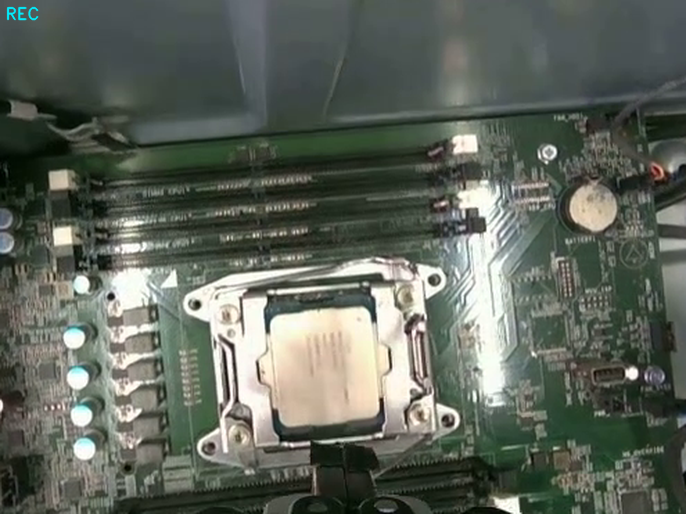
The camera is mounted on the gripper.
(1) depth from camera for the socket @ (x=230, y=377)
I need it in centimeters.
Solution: 20.8 centimetres
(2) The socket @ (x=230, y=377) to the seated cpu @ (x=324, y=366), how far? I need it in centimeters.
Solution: 3.6 centimetres
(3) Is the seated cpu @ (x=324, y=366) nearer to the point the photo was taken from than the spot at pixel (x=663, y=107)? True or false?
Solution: true
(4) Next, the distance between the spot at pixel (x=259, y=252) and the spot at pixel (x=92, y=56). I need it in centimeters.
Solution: 9.8 centimetres
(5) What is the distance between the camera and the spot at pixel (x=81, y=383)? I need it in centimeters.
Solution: 19.8 centimetres
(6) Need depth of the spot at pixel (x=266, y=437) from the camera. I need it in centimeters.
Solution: 20.7 centimetres
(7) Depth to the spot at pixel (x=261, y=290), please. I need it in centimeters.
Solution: 21.2 centimetres
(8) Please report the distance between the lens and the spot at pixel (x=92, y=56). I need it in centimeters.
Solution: 13.5 centimetres
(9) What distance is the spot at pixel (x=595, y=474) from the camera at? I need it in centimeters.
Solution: 23.0 centimetres
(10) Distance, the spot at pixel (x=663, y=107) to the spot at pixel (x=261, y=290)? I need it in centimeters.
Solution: 18.8 centimetres
